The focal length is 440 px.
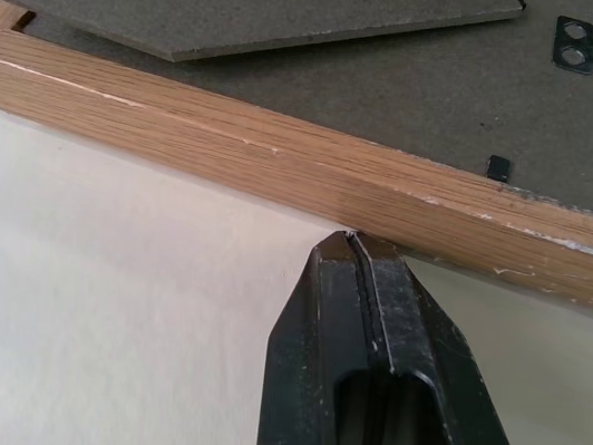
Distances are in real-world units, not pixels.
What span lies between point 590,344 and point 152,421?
95 mm

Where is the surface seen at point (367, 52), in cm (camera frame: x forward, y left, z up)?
(10.1, -1.6, 3.9)

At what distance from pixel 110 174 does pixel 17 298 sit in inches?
1.36

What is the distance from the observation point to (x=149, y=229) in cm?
10.4

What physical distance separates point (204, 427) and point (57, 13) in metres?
0.087

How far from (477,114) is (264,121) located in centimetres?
4.7

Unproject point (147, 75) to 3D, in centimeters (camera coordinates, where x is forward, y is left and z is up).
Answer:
(9.1, 3.0, 3.0)

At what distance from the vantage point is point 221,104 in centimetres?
8.7

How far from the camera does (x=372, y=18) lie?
98 millimetres

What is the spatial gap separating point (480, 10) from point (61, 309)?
11.7 cm

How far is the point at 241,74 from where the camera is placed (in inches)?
3.70

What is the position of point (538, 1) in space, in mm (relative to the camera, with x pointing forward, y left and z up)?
(114, -65, 59)

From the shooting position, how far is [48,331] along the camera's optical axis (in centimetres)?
9.3

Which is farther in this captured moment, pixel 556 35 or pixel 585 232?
pixel 556 35

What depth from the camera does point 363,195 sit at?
3.37 inches

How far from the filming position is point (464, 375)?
0.059m

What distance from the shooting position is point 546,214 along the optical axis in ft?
0.257

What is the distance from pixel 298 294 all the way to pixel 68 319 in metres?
0.053

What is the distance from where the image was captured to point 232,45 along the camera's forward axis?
0.289ft
